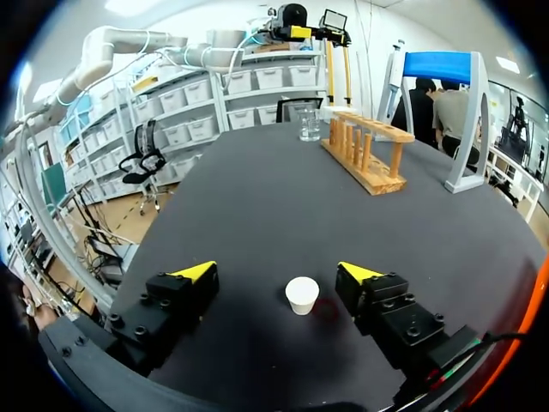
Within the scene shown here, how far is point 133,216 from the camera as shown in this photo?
1666 mm

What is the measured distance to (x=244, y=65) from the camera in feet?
5.794

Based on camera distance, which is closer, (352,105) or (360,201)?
(360,201)

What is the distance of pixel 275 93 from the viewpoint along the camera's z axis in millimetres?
1945

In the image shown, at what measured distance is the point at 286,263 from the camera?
6.20 inches

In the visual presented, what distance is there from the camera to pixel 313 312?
0.114m

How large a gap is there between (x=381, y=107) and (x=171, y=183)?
2.525 metres

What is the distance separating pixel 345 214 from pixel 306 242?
63 mm

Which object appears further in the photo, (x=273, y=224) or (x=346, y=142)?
(x=346, y=142)

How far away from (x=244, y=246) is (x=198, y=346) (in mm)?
110

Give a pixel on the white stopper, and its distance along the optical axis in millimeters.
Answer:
[303, 294], 103 millimeters

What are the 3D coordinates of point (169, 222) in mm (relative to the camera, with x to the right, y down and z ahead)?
(-158, 31, 229)

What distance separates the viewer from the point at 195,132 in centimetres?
173.5

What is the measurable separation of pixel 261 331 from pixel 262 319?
10 millimetres

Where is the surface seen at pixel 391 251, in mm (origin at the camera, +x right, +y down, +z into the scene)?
(110, 49, 146)

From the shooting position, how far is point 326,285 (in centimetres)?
13.2

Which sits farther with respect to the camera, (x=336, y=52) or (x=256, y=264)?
(x=336, y=52)

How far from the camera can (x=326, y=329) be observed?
0.331ft
